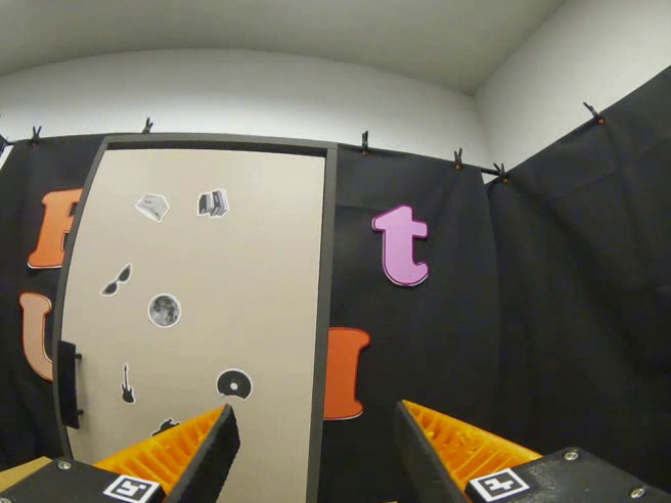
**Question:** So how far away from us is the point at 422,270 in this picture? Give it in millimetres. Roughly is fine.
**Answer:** 1142

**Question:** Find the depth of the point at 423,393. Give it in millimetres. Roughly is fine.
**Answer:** 998

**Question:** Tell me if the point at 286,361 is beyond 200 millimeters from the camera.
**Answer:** Yes

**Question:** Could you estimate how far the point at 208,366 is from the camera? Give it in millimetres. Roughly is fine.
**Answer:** 383

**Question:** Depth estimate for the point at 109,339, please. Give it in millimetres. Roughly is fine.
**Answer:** 365

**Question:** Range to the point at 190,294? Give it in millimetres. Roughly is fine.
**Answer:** 407

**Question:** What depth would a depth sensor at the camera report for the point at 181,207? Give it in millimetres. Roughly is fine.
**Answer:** 440

